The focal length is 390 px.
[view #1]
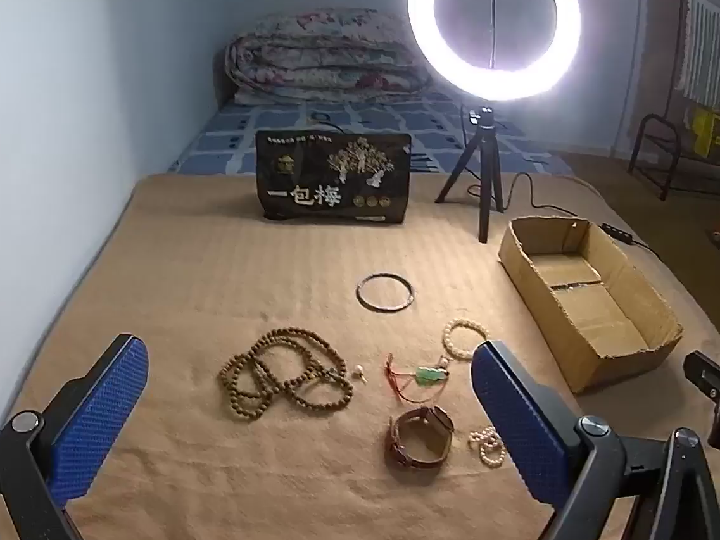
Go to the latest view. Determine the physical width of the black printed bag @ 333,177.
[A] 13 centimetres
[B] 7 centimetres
A
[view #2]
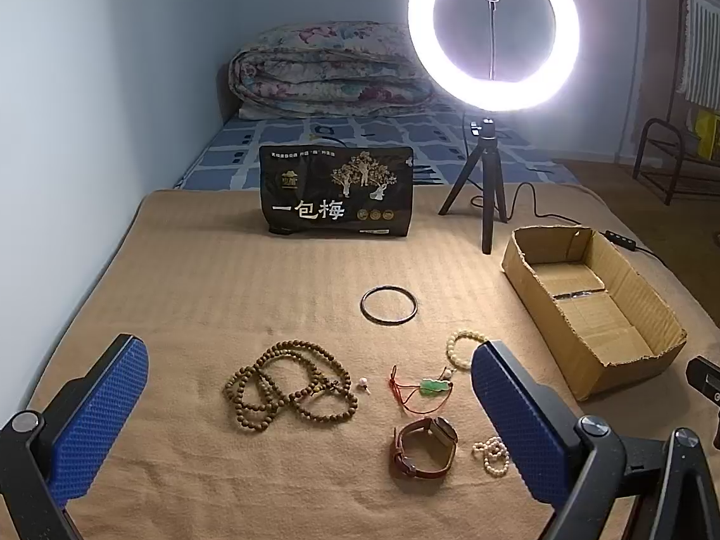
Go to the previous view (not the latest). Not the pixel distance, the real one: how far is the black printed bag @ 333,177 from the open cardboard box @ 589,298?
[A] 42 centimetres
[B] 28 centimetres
A
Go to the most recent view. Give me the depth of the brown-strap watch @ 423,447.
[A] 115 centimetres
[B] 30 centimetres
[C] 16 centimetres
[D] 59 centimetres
B
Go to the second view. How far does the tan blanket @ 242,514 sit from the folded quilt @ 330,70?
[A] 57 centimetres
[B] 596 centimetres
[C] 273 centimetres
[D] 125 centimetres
D
